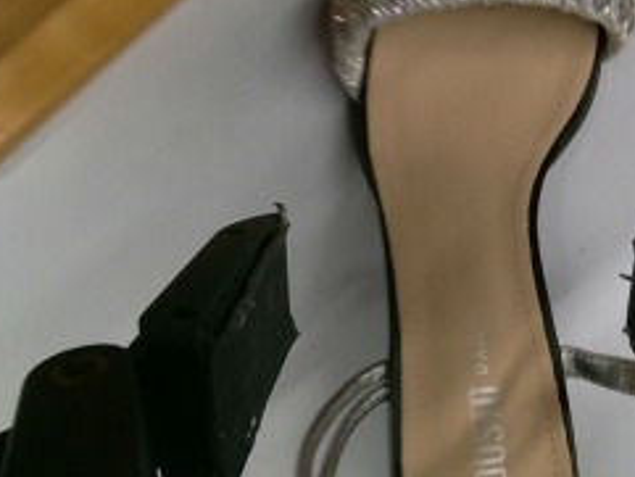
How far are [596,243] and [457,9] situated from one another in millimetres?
98

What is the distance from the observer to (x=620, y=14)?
0.168 meters

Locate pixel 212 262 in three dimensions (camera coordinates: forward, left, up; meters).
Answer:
(0.090, 0.015, -0.004)

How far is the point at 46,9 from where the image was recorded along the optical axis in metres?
0.209

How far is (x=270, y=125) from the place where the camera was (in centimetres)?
20.8

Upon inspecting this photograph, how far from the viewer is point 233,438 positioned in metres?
0.081

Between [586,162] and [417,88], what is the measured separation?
0.070 meters

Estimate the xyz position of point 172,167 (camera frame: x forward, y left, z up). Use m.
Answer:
(0.211, 0.050, 0.025)

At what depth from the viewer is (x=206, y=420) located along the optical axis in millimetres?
76

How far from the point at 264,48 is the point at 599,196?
133 mm

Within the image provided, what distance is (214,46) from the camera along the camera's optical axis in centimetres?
20.9

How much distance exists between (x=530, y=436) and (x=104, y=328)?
0.484 ft

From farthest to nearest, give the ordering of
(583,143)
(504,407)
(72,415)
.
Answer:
(583,143), (504,407), (72,415)

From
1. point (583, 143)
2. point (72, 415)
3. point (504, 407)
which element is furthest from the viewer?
point (583, 143)

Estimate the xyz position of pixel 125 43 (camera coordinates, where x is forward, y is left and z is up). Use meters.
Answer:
(0.207, 0.065, 0.067)

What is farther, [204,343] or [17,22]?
[17,22]

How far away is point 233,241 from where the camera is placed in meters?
0.096

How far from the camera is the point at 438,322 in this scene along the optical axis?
0.532 feet

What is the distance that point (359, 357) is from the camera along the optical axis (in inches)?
8.15

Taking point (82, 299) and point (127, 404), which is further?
point (82, 299)

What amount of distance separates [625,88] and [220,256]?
17.7 cm

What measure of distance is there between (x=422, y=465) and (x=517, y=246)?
6.9 centimetres
